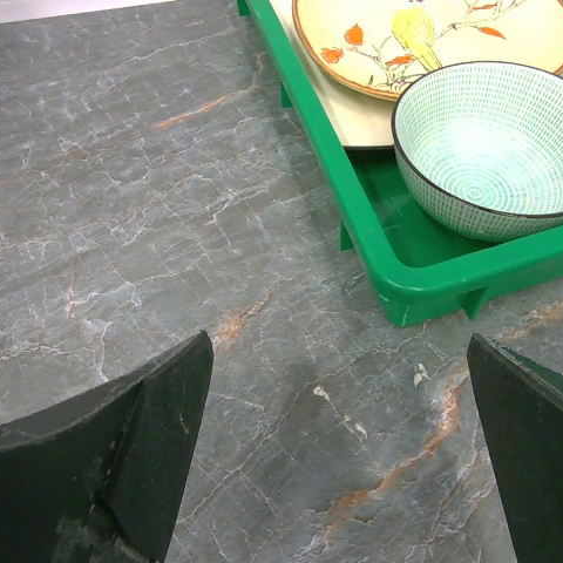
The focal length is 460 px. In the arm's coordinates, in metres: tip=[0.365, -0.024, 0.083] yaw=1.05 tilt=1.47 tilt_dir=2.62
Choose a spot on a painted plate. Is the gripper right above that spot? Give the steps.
Painted plate: pixel (431, 35)
Going straight down, the gripper lands at: (340, 417)
Gap right in the picture: about 0.067 m
Gap up in the picture: about 0.265 m
Picture right, in the arm's axes = (cos(yaw), sin(yaw)) = (cos(1.05), sin(1.05)) = (0.498, 0.867)
Picture up, in the arm's axes = (-sin(yaw), cos(yaw)) = (-0.867, 0.498)
Move = gap right * picture right + gap up * picture up = 0.067 * (0.498, 0.867) + 0.265 * (-0.867, 0.498) = (-0.196, 0.190) m
New position = tip + move = (0.365, -0.024) + (-0.196, 0.190) = (0.169, 0.166) m
Length of the move = sqrt((-0.196)^2 + 0.190^2) = 0.273 m
Lined up (within 0.02 m)? 0.273 >= 0.02, so no
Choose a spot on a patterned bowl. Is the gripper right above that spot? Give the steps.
Patterned bowl: pixel (507, 141)
Going straight down, the gripper lands at: (340, 417)
Gap right in the picture: about 0.095 m
Gap up in the picture: about 0.143 m
Picture right, in the arm's axes = (cos(yaw), sin(yaw)) = (cos(1.05), sin(1.05)) = (0.498, 0.867)
Picture up, in the arm's axes = (-sin(yaw), cos(yaw)) = (-0.867, 0.498)
Move = gap right * picture right + gap up * picture up = 0.095 * (0.498, 0.867) + 0.143 * (-0.867, 0.498) = (-0.077, 0.154) m
New position = tip + move = (0.365, -0.024) + (-0.077, 0.154) = (0.288, 0.130) m
Length of the move = sqrt((-0.077)^2 + 0.154^2) = 0.172 m
Lined up (within 0.02 m)? 0.172 >= 0.02, so no
